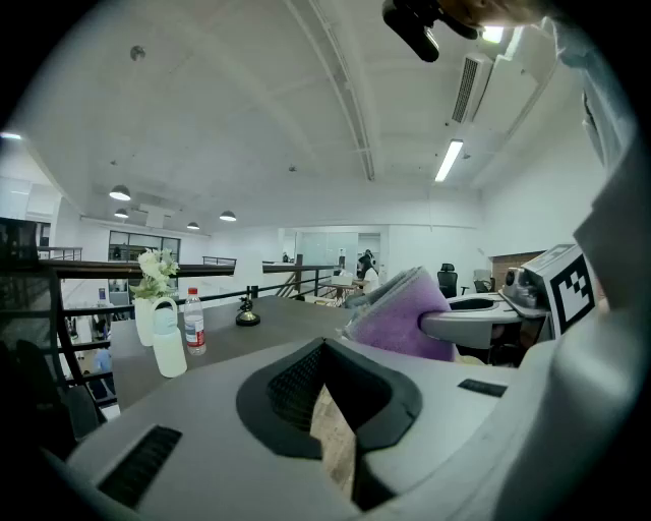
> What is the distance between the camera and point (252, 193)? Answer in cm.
473 centimetres.
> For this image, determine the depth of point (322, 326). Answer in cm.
79 centimetres.
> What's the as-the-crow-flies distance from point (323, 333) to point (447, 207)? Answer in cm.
415 centimetres.
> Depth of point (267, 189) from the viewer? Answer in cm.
455 centimetres.
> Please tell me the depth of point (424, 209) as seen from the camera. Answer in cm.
327 centimetres.
